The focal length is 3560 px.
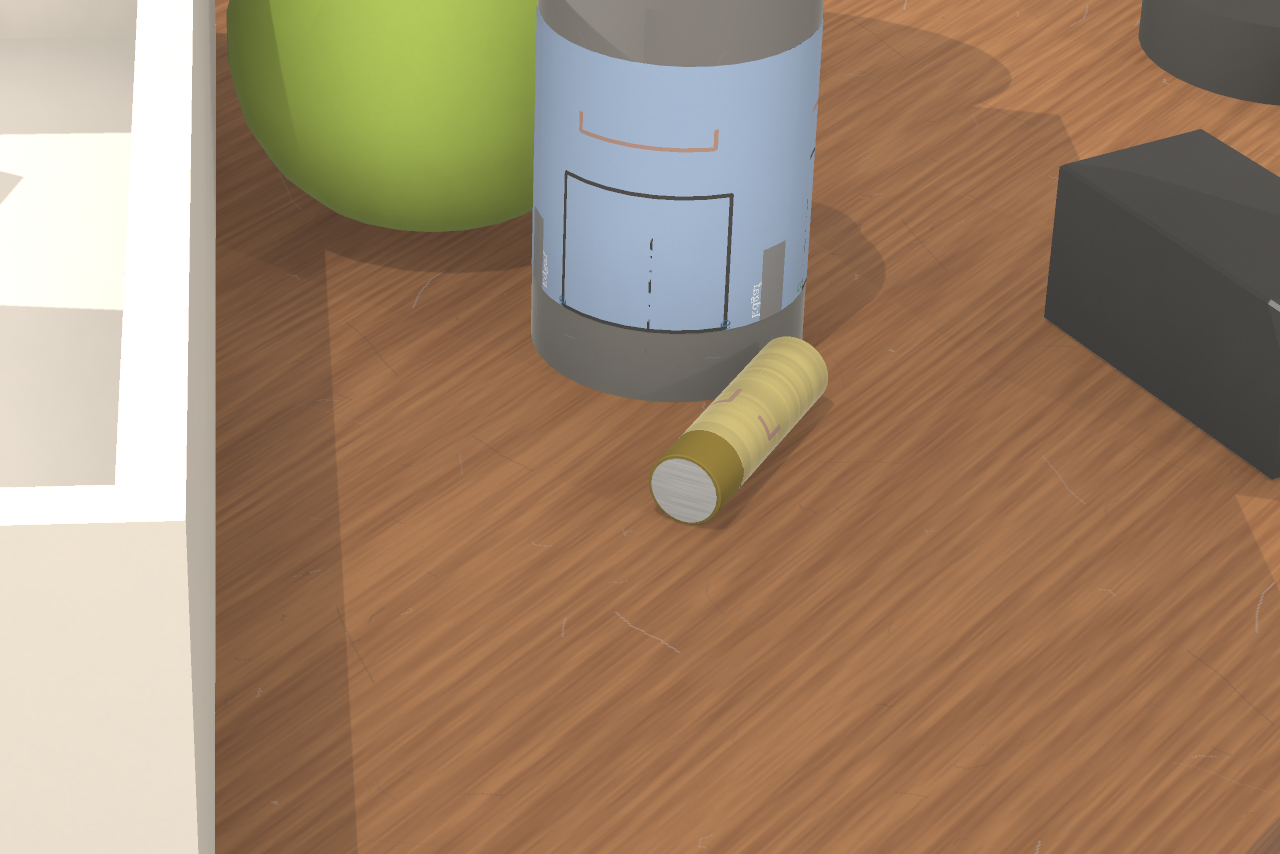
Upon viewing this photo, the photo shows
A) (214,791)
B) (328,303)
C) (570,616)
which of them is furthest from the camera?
(328,303)

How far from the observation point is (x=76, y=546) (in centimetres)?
41.6

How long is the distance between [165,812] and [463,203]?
0.288 m

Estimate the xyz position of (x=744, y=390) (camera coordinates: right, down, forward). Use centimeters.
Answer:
(1.9, -0.7, 65.7)

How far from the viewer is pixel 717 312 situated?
672 mm

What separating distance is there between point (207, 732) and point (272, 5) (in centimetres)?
22.2

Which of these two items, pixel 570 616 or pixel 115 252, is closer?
pixel 570 616

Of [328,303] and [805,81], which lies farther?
[328,303]

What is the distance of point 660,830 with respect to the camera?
0.565 metres

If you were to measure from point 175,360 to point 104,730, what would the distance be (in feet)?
0.160

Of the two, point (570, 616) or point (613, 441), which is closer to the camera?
point (570, 616)

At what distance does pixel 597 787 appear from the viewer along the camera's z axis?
574 millimetres

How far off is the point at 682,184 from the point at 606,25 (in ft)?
0.110

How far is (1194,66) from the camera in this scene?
80.8 centimetres

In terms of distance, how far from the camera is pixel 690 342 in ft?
2.211

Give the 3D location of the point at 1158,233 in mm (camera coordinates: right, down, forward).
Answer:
(98, -37, 673)

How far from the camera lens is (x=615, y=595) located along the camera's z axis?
622mm

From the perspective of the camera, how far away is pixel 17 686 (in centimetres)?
42.5

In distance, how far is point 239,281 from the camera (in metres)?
0.716

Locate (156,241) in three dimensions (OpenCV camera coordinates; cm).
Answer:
(-6.4, -2.5, 47.5)

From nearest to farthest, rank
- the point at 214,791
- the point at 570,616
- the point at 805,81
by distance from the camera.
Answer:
the point at 214,791
the point at 570,616
the point at 805,81

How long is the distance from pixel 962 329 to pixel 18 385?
186mm
